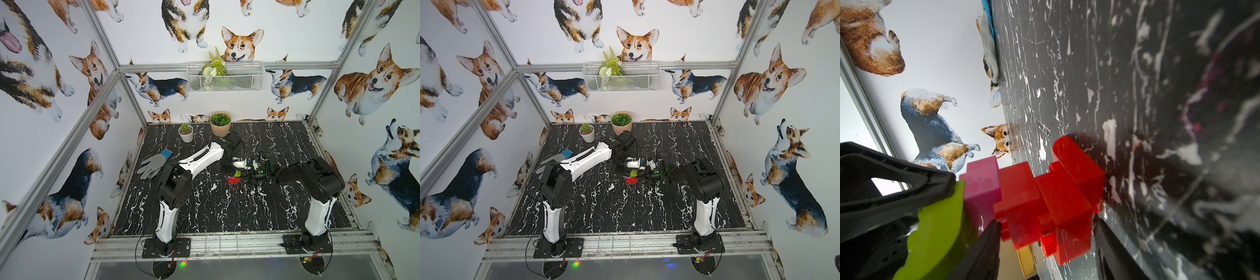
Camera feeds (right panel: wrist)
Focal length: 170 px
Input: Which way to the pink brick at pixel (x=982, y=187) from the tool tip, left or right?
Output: Left.
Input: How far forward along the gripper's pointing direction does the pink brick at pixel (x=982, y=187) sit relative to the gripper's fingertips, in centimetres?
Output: 1.1 centimetres.
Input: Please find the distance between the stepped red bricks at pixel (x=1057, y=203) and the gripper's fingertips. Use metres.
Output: 0.020 metres.
